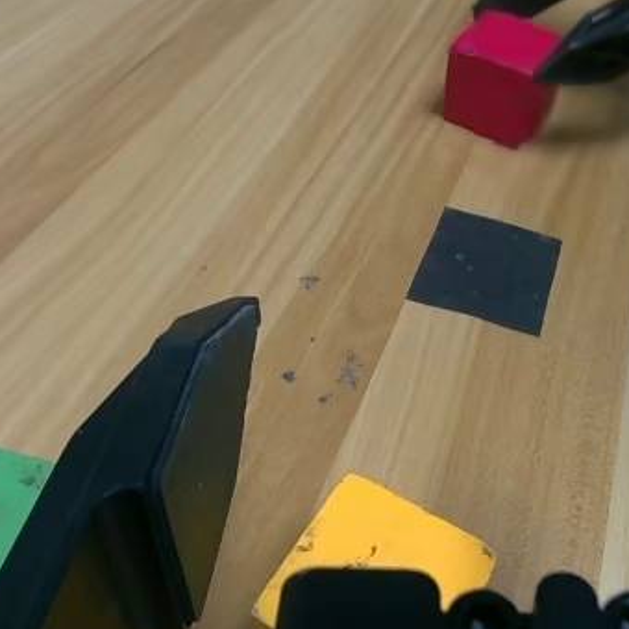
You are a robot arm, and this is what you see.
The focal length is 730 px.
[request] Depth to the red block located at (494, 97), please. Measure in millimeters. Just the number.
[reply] 321
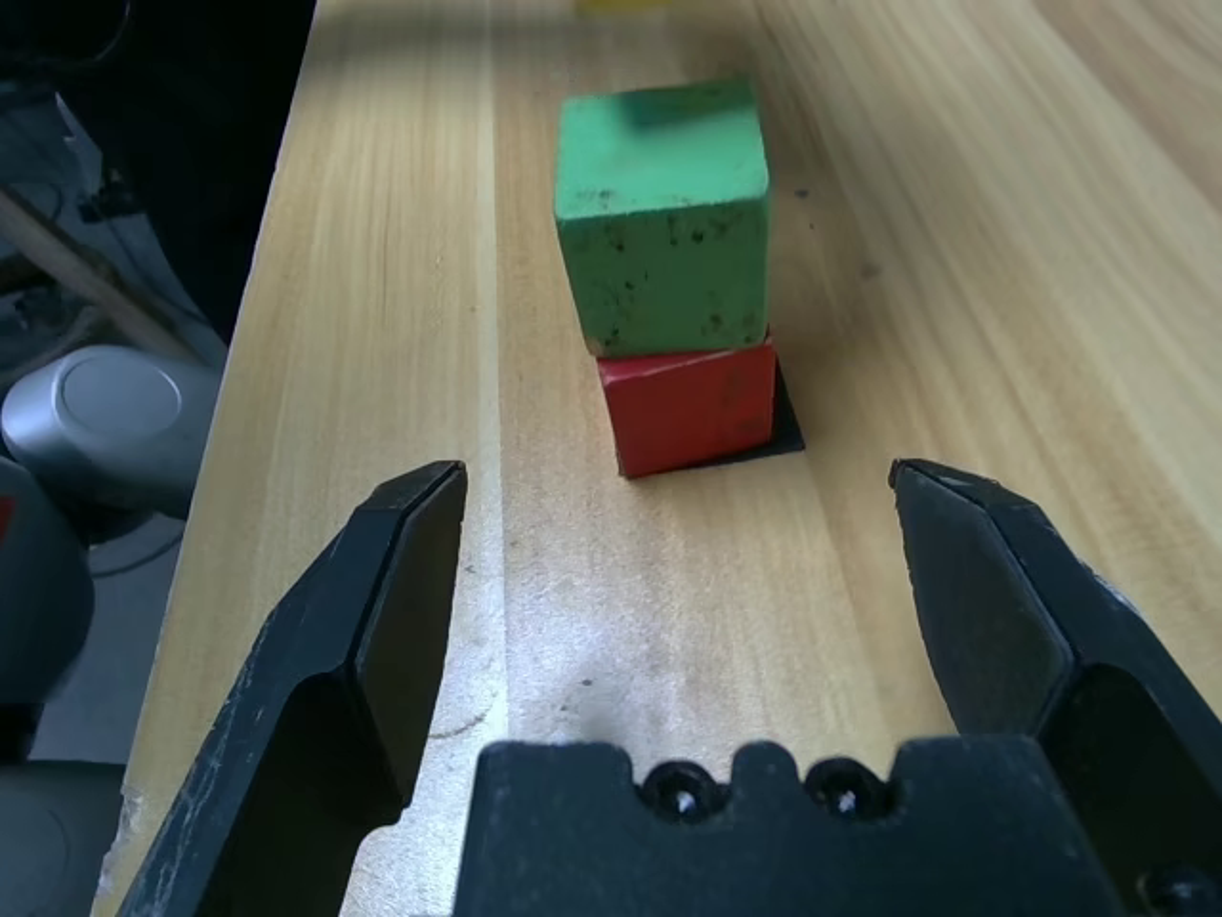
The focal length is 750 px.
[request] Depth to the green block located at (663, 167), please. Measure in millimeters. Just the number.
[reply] 142
